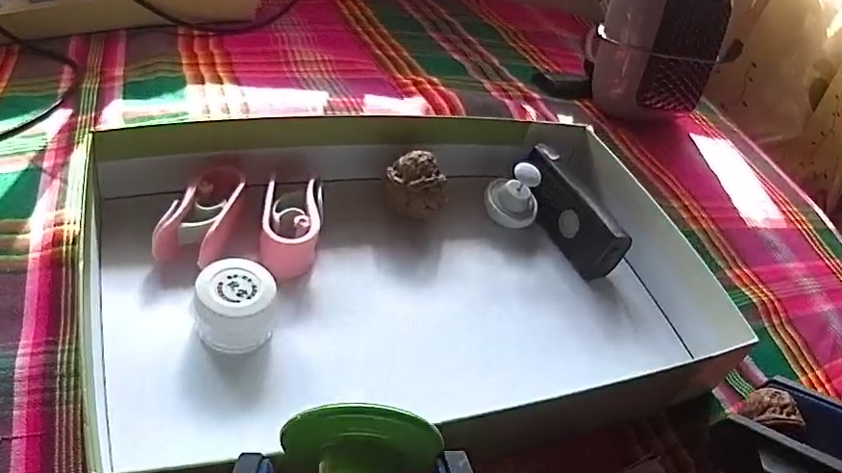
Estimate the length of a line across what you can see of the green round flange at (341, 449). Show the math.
Actual size ≈ 3.1 cm
Endpoints: (282, 448), (440, 452)
Size in the image = √((440 − 282)² + (452 − 448)²) = 158 px
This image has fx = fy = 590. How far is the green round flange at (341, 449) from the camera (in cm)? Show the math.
Distance from the camera = focal length × actual size ÷ size in the image = 590 × 3.1 ÷ 158 = 11.6 cm
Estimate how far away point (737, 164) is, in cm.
39.5
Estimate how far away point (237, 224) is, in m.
0.232
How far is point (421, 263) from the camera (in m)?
0.238
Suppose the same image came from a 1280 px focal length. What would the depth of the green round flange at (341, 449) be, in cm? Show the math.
Distance from the camera = focal length × actual size ÷ size in the image = 1280 × 3.1 ÷ 158 = 25.1 cm
